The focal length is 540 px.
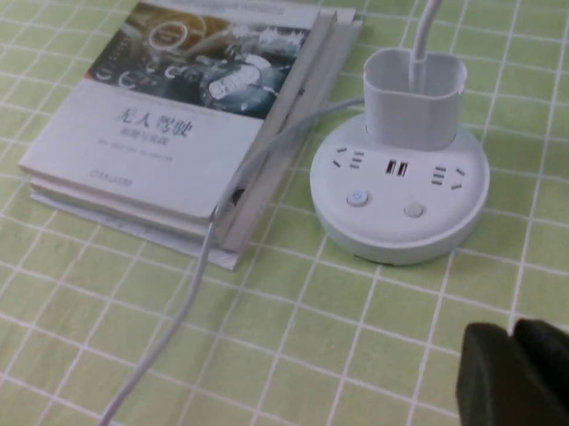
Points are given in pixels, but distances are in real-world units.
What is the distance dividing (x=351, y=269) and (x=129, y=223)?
0.636 feet

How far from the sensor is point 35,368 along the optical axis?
40.7 centimetres

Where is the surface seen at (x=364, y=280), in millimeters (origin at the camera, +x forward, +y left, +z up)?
(401, -60, -51)

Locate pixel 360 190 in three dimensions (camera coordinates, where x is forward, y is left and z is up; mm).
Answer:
(403, -57, 17)

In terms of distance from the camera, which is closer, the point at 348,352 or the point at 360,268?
the point at 348,352

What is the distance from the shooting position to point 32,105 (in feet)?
1.851

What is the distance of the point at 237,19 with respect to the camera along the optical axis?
529 millimetres

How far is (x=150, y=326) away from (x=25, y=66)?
356 mm

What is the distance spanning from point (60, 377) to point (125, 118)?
22.2cm

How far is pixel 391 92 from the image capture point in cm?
37.8

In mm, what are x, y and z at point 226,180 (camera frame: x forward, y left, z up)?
(425, 46, 26)

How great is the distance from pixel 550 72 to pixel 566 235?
6.69 inches

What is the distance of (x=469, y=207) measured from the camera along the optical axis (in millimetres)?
385

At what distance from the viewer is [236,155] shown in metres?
0.437

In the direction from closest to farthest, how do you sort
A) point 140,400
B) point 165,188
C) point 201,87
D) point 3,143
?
point 140,400 < point 165,188 < point 201,87 < point 3,143

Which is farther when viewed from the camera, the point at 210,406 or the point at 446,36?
the point at 446,36

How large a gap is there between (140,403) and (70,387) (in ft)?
0.186

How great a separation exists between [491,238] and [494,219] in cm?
1.7

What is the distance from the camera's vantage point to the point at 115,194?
0.439 meters

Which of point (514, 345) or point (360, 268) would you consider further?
point (360, 268)

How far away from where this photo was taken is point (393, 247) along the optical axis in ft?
1.251

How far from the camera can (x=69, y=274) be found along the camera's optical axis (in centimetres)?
44.7

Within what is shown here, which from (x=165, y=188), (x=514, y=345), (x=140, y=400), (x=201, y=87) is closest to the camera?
(x=514, y=345)
